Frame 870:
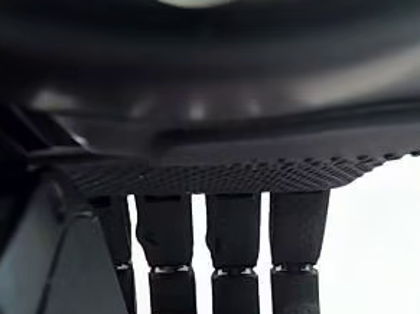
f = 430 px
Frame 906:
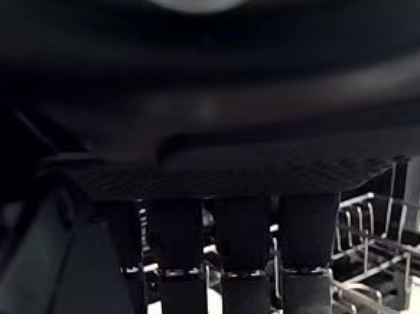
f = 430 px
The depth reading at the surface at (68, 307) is 5.9 centimeters.
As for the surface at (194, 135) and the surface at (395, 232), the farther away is the surface at (395, 232).
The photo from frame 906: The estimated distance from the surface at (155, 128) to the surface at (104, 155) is 0.9 centimeters.
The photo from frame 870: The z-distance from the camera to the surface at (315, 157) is 7.5 centimeters.
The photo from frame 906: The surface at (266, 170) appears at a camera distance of 9.1 centimeters.
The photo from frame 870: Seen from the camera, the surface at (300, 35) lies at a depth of 5.5 centimeters.
